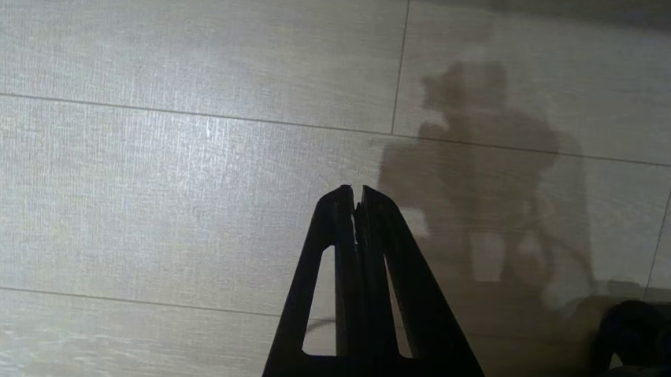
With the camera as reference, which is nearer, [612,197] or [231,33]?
[231,33]

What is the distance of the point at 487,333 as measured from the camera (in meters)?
0.54

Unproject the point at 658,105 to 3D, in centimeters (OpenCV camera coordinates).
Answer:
(31.0, -7.9, 51.2)

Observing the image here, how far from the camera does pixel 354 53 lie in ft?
1.61

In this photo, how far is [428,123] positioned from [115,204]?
12.46 inches

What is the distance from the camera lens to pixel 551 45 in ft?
1.64

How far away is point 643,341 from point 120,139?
0.54m

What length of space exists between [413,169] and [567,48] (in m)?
0.18

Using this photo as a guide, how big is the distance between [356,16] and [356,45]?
0.03 m

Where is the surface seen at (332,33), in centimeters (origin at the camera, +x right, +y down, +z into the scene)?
(-0.3, -14.4, 48.8)

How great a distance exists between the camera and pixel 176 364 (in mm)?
521

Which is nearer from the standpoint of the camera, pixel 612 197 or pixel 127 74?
pixel 127 74

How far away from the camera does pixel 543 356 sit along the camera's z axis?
541 millimetres

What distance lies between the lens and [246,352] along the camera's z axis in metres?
0.52

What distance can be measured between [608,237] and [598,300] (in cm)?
6.7

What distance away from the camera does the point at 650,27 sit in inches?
19.77

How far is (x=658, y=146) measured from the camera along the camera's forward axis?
0.52 metres

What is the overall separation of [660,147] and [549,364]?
9.64 inches

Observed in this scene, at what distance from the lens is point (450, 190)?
513mm

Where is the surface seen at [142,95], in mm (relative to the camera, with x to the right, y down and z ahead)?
(-183, -88, 484)
